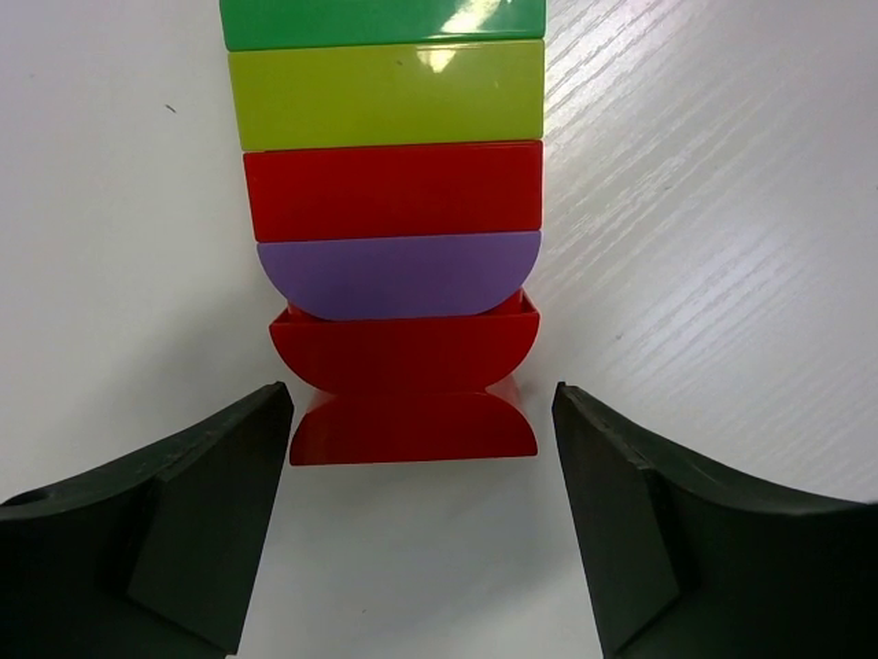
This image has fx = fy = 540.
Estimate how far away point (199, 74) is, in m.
0.144
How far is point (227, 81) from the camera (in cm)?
14.4
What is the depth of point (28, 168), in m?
0.149
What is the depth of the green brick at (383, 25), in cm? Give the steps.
Real size ≈ 6.3 cm
Edge pixels: (224, 25), (545, 25)
Apparent size = 545 - 224 = 321 px
Depth = focal length · real size / apparent size = 540 · 6.3 / 321 = 10.6 cm
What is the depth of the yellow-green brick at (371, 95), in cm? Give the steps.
Real size ≈ 6.2 cm
Edge pixels: (235, 101), (542, 88)
Apparent size = √((542 - 235)² + (101 - 88)²) = 307 px
Depth = focal length · real size / apparent size = 540 · 6.2 / 307 = 10.9 cm
